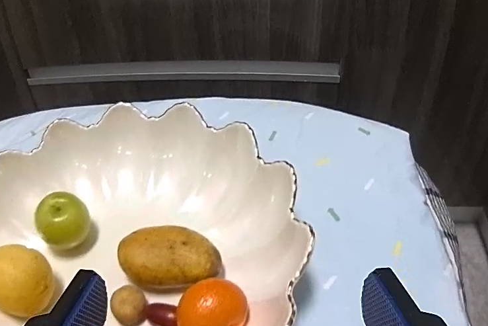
**If I want to set a napkin beside the mango on the side away from the lemon, which side of the mango is that in the image, right or left?**
Right.

**Panning which way, right or left, would be a mistake if you want the white scalloped bowl seen at x=162, y=159 centred in the shot?**
Right.

**Answer false or true: the lemon is to the right of the mango.**
False.

**Plotting raw top-origin pixel (x, y) centers on a standard y-up chart, which point sits nearer the chart's top, the lemon or the green apple?**
The lemon.

**If this photo were printed as a transparency, would the white scalloped bowl seen at x=162, y=159 appear on the left or right when viewed face-up?**
Left.

**In a per-half count of items, which half's total, left or right, does the green apple add to?**
Left.

